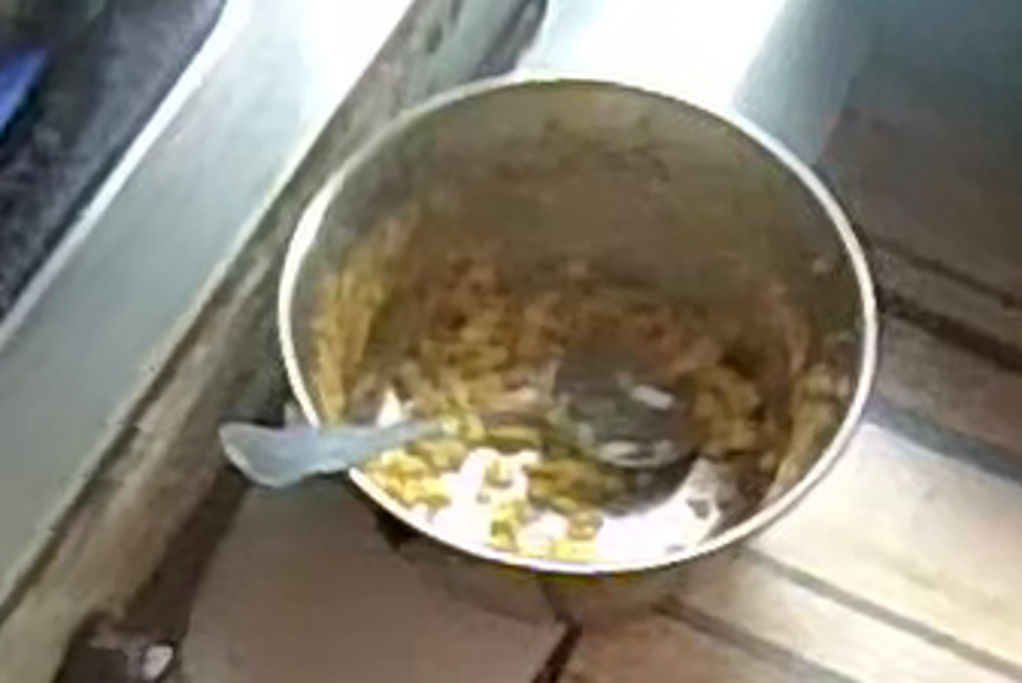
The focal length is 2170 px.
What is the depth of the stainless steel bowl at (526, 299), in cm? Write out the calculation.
Edge pixels: (276, 340), (877, 340)
Actual size: about 17.4 cm
Size in the image = 877 - 276 = 601 px
Depth = focal length * actual size / size in the image = 2170 * 17.4 / 601 = 62.8 cm
